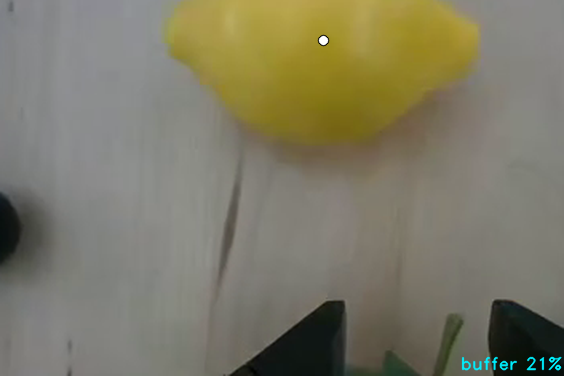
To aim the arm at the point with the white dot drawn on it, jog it 2 centimetres to the left and 6 centimetres up.
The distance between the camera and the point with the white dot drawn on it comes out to 10 centimetres.
